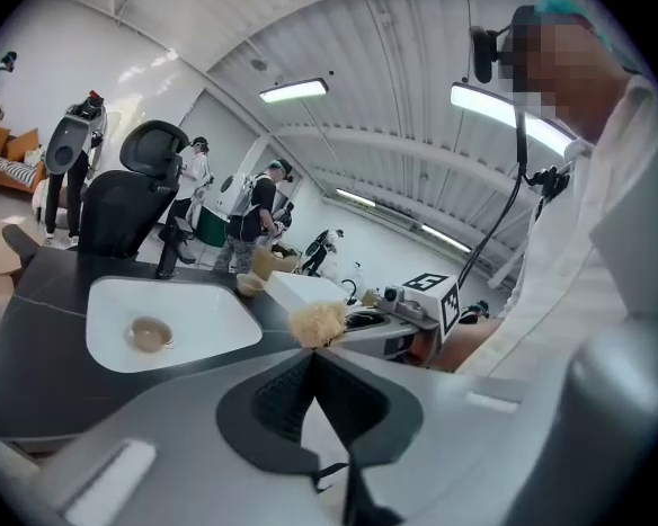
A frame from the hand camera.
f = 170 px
If you stretched a string from the point at (424,149) straight to the point at (301,204), how long would it be? In metres, please.
3.46 m

In this picture, how far from the camera is the scrubber? In metres, please.
0.14 m

Tell me the distance between the camera and the point at (416,202). In metres, please.
3.34 m

